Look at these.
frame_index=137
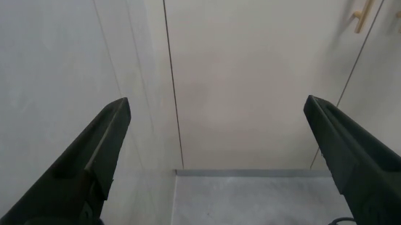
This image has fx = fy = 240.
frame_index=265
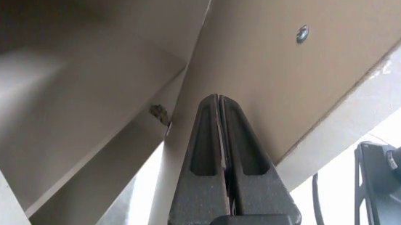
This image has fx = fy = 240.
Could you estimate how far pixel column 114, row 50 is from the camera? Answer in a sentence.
The z-distance from the camera to pixel column 114, row 50 is 452 millimeters.
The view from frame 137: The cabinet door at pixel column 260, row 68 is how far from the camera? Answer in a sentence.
From where the picture was taken, the cabinet door at pixel column 260, row 68 is about 493 millimeters away.
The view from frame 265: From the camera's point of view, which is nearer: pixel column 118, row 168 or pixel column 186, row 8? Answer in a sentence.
In the depth comparison of pixel column 118, row 168 and pixel column 186, row 8, the closer one is pixel column 186, row 8.
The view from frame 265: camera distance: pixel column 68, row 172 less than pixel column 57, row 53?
yes
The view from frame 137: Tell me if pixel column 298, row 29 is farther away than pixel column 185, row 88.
no
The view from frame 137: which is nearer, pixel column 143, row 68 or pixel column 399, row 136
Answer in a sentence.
Depth-wise, of pixel column 143, row 68 and pixel column 399, row 136, the nearer is pixel column 143, row 68.
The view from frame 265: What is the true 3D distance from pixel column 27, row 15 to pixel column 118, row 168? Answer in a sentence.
Pixel column 27, row 15 and pixel column 118, row 168 are 374 millimeters apart.
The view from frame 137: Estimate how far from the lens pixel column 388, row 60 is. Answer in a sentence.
The camera is separated from pixel column 388, row 60 by 485 millimeters.
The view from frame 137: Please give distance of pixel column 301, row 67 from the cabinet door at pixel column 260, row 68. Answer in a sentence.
From pixel column 301, row 67 to the cabinet door at pixel column 260, row 68 it is 87 millimeters.
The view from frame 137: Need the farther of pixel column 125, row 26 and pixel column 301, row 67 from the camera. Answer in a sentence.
Comparing pixel column 301, row 67 and pixel column 125, row 26, the more distant object is pixel column 301, row 67.
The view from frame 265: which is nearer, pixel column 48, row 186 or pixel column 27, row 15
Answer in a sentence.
Checking pixel column 48, row 186 against pixel column 27, row 15, the one with less depth is pixel column 48, row 186.
